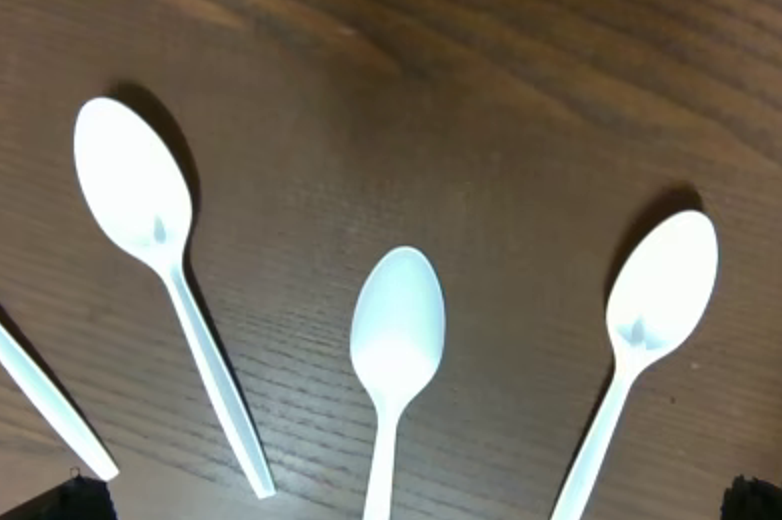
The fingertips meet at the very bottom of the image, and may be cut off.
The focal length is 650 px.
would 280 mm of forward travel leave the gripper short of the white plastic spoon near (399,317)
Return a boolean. false
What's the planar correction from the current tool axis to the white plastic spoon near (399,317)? left by 4 mm; down by 53 mm
